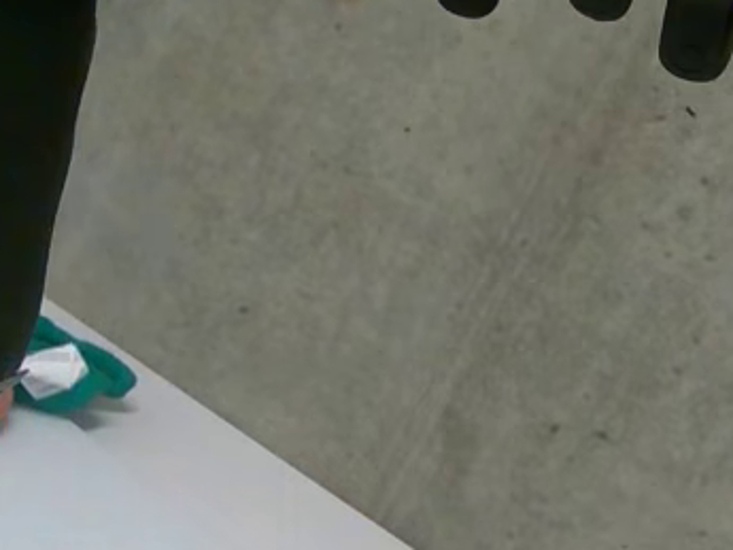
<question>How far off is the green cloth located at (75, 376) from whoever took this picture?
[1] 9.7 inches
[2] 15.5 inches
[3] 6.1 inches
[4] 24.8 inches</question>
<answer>4</answer>
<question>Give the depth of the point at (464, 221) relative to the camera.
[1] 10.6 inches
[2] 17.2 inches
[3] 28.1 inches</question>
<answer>3</answer>
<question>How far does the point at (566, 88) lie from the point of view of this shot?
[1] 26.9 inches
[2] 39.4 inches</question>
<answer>1</answer>
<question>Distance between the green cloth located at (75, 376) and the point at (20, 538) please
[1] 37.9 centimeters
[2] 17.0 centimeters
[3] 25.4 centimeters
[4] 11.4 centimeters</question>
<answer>2</answer>
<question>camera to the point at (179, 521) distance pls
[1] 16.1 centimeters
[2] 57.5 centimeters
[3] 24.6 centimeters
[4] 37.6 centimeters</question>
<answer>2</answer>
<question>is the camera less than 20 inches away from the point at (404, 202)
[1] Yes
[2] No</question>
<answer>2</answer>
